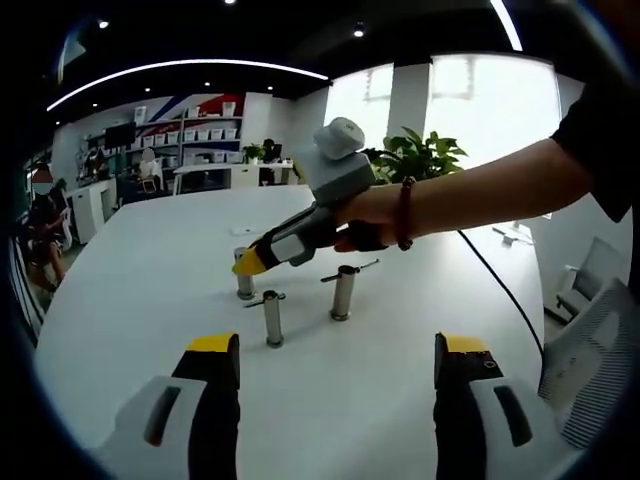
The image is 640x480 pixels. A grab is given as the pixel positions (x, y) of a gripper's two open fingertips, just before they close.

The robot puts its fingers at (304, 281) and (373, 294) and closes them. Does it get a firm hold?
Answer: Yes

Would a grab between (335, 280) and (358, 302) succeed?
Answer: Yes

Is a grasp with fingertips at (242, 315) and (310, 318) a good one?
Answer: Yes

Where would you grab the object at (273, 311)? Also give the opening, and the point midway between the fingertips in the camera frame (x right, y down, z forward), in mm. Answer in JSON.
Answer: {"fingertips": [[254, 312], [293, 328]], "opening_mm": 43, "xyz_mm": [-55, 71, 182]}

